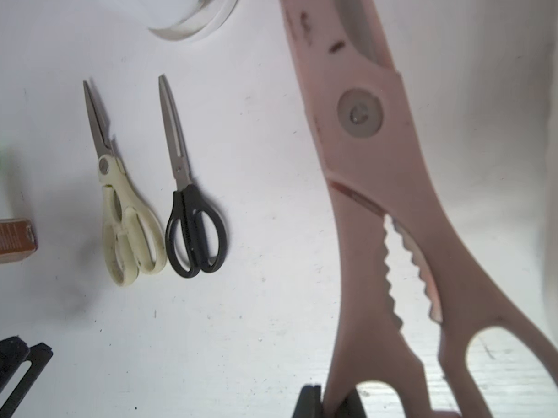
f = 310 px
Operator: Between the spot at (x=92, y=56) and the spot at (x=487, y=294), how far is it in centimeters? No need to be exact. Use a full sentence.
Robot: Going straight from the spot at (x=487, y=294) to the spot at (x=92, y=56) covers 39 cm.
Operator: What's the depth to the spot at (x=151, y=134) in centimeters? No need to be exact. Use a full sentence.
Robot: The spot at (x=151, y=134) is at a depth of 31 cm.
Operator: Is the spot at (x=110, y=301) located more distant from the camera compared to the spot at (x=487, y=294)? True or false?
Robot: True.
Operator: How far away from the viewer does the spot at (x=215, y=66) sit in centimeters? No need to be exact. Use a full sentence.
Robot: Relative to the camera, the spot at (x=215, y=66) sits at a depth of 27 cm.
